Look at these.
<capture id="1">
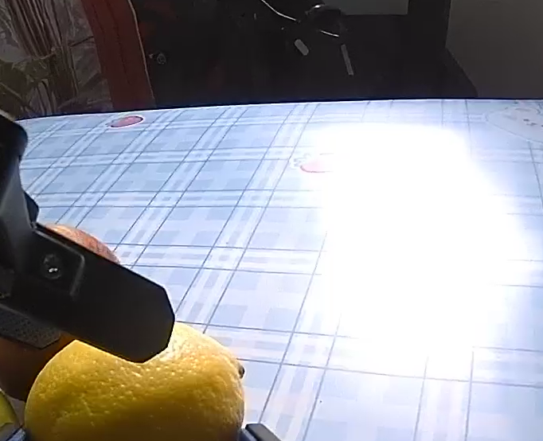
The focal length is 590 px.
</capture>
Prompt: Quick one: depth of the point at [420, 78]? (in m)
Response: Roughly 0.895 m

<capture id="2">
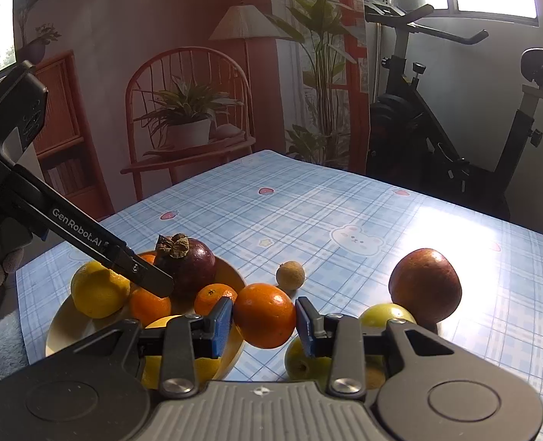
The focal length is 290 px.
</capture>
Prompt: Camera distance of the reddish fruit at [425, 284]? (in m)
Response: Roughly 0.186 m

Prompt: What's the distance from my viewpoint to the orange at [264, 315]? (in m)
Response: Roughly 0.124 m

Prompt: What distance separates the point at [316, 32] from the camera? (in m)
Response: Roughly 0.853 m

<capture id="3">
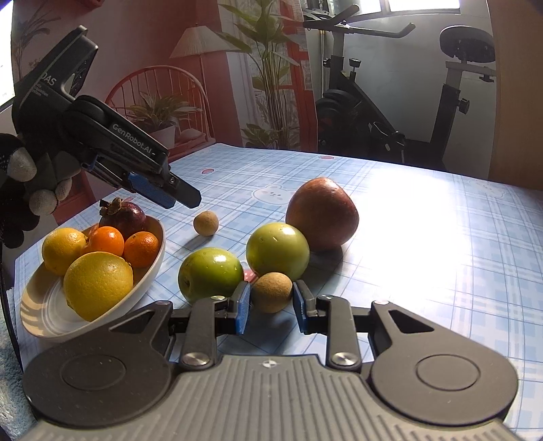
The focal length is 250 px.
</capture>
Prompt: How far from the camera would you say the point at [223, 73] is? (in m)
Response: Roughly 0.844 m

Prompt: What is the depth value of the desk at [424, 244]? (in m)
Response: Roughly 0.201 m

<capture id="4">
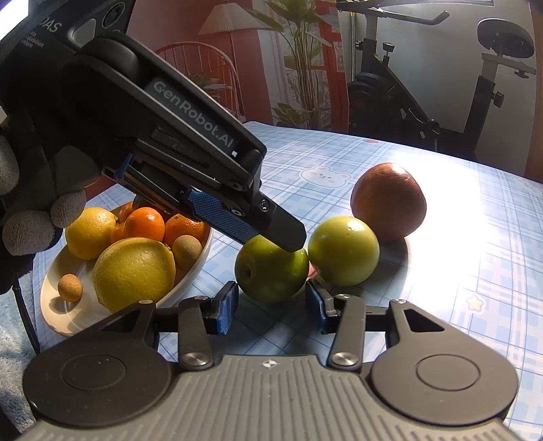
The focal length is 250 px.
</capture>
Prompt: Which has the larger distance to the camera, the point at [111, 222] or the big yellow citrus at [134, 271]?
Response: The point at [111, 222]

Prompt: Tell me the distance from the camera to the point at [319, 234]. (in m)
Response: Roughly 0.157 m

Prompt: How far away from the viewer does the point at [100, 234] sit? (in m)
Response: Roughly 0.213 m

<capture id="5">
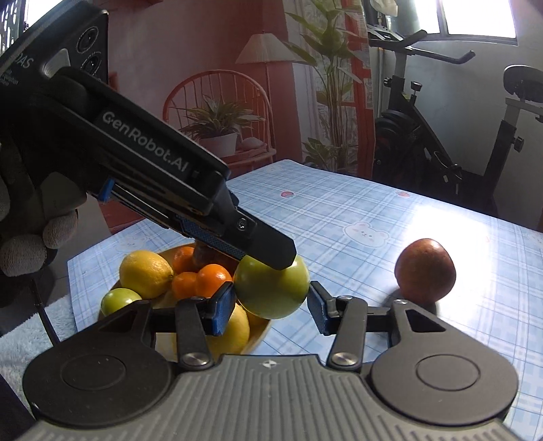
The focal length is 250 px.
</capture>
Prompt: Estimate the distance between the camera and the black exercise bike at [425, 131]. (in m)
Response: Roughly 0.872 m

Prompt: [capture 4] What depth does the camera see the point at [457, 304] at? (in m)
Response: Roughly 0.129 m

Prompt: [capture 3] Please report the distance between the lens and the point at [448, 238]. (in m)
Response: Roughly 0.199 m

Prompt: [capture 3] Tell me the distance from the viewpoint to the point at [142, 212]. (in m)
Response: Roughly 0.256 m

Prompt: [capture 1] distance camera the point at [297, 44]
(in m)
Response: Roughly 0.799 m

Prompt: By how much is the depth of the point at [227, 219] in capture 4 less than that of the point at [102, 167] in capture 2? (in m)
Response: 0.615 m

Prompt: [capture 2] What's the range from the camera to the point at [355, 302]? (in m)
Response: Roughly 0.242 m

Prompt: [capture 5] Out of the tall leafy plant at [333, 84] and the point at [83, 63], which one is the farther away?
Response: The tall leafy plant at [333, 84]

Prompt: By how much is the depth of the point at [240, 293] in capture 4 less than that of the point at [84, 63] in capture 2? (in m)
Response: 0.439 m

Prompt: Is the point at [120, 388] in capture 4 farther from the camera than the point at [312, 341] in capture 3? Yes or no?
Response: No

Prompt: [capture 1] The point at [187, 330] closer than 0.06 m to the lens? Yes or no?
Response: No

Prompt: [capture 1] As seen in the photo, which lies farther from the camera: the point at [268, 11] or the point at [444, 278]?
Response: The point at [268, 11]

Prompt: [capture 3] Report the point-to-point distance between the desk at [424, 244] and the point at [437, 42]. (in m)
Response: Roughly 1.095 m

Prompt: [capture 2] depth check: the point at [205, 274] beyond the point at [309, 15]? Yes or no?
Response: No

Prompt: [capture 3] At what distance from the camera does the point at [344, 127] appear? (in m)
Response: Roughly 1.084 m

